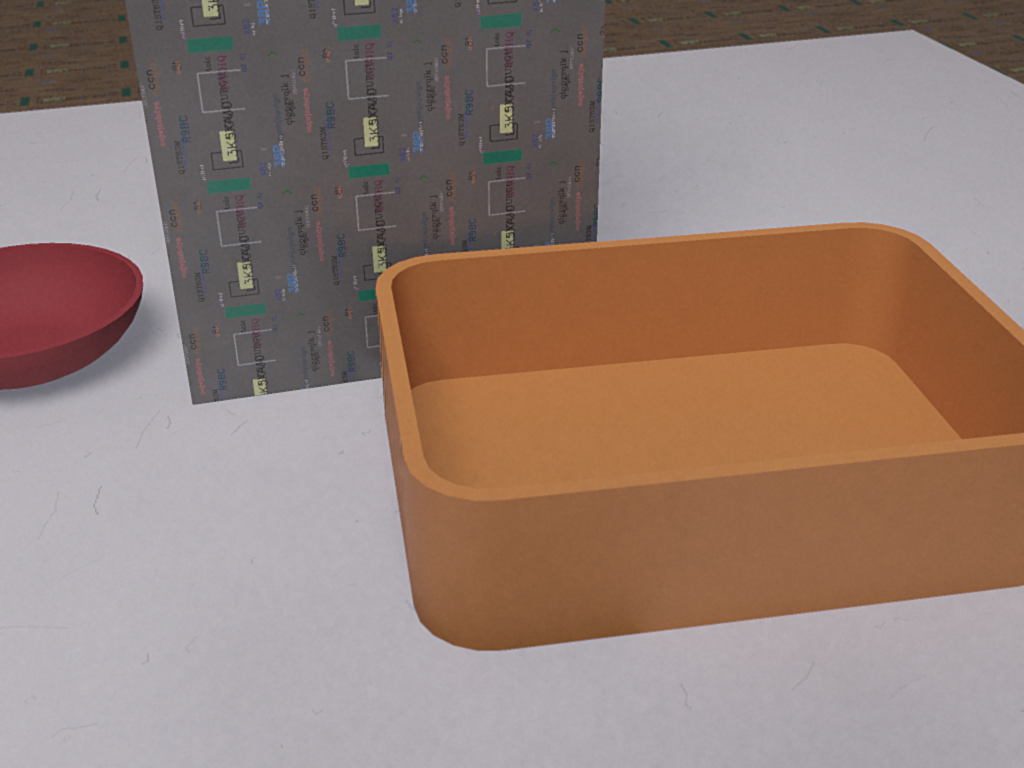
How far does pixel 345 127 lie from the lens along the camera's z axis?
1.505 ft

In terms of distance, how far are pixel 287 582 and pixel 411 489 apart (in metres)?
0.070

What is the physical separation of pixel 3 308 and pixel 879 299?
38.4 centimetres

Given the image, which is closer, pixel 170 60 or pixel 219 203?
pixel 170 60

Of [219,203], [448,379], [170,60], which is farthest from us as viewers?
[448,379]

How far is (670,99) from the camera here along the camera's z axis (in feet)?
2.695

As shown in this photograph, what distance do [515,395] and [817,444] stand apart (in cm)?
12.0

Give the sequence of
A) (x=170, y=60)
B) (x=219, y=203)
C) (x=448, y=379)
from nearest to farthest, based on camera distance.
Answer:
1. (x=170, y=60)
2. (x=219, y=203)
3. (x=448, y=379)

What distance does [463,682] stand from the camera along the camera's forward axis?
0.368 metres

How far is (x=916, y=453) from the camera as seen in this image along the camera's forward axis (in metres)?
0.368

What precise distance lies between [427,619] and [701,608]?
85mm

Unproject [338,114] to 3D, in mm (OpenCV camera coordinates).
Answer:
(-64, -99, 455)

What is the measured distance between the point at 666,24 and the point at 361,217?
3.667 meters

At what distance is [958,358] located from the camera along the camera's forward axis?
0.468 m

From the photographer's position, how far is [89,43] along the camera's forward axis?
3.795 meters

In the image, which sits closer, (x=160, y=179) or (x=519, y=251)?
(x=160, y=179)

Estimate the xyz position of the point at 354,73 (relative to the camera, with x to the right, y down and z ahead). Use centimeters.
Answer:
(-5.7, -11.3, 44.9)

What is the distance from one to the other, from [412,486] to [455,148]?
0.164m

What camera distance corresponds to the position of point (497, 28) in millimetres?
455

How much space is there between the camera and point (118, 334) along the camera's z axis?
509 mm

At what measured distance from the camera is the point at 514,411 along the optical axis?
49.0 cm

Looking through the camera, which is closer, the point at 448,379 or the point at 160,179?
the point at 160,179

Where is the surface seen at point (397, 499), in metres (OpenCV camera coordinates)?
(-0.041, 0.041, 0.444)
